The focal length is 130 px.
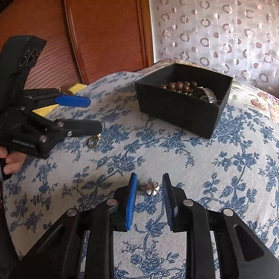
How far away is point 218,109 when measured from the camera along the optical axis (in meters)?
0.124

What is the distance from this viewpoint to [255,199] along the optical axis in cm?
9.5

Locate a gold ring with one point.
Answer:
(93, 141)

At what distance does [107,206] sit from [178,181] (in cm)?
9.0

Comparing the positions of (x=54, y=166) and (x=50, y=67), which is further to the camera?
(x=50, y=67)

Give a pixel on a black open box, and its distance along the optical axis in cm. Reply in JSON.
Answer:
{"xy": [178, 111], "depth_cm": 17.0}

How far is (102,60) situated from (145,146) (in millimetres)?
980

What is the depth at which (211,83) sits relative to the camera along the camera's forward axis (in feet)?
0.689

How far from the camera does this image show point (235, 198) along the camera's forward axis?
0.105 metres

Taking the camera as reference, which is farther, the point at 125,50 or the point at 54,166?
the point at 125,50

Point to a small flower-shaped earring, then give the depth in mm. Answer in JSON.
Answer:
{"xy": [150, 188], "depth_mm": 132}

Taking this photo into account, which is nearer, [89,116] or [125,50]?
[89,116]

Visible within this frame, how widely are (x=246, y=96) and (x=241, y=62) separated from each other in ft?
3.410

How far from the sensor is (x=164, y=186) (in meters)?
0.098

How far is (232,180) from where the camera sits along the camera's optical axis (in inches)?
4.71

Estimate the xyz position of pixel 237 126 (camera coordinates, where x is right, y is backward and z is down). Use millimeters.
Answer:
(159, -172, -23)

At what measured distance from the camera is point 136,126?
0.669ft

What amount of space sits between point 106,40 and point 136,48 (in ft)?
1.160

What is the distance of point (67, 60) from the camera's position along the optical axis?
0.672 m

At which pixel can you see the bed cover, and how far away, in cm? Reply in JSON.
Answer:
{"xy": [247, 171], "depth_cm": 12.0}

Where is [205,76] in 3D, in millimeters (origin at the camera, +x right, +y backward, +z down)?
(125, -211, -125)
